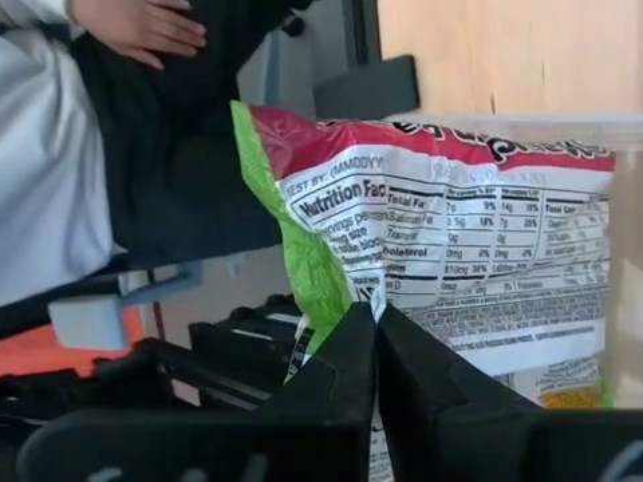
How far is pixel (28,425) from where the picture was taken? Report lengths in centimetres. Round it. 30 centimetres.
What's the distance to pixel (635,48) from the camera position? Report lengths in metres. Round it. 0.14 metres.
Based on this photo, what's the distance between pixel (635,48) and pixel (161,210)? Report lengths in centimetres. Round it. 50 centimetres.
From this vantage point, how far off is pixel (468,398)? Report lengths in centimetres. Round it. 6 centimetres.
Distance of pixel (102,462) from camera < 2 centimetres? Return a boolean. False
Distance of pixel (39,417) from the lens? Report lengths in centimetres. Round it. 30 centimetres.
